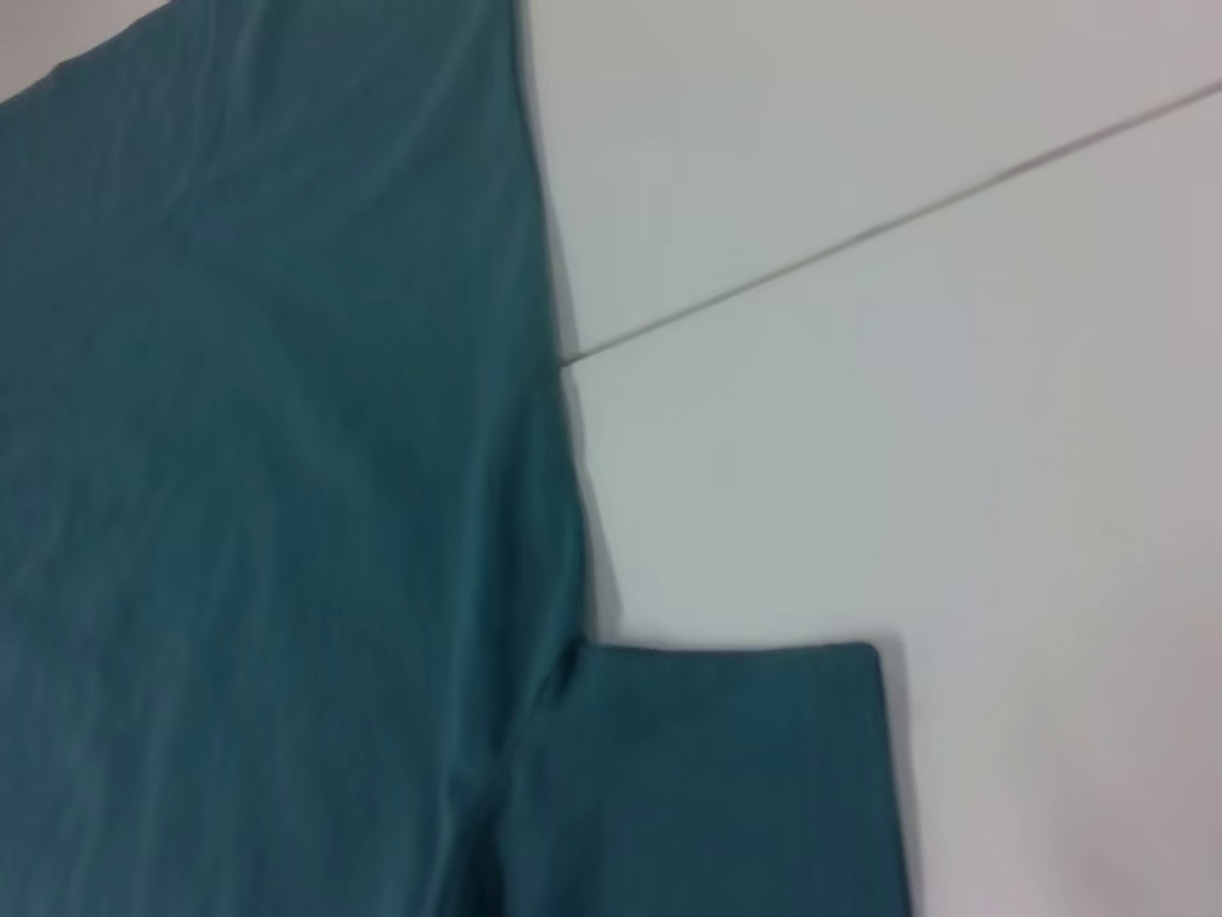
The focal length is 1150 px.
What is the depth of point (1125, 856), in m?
0.232
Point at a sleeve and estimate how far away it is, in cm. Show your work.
Position in the image: (711, 784)
Endpoints: (506, 780), (892, 780)
Size in pixels = 892 - 506 = 386 px
Actual size ≈ 9.8 cm
Depth = focal length · actual size / size in pixels = 1150 · 9.8 / 386 = 29.2 cm
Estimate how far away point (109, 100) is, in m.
0.583
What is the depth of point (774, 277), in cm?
34.2
